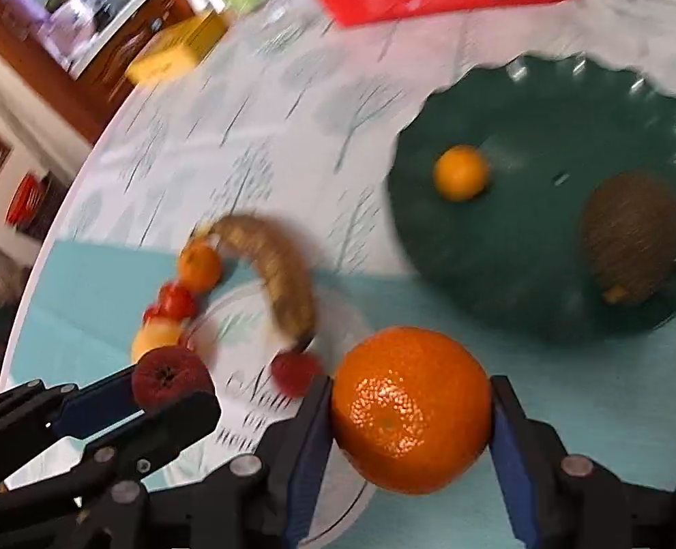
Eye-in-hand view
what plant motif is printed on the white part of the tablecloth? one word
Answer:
trees
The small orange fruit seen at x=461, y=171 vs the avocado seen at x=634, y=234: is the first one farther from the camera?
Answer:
yes
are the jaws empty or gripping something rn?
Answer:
gripping an orange fruit
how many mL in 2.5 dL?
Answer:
2.5 dL is 250 mL.
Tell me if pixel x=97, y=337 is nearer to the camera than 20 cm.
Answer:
no
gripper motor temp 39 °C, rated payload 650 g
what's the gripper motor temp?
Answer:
The gripper motor is at 39 °C.
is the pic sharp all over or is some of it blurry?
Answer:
blurry in the background
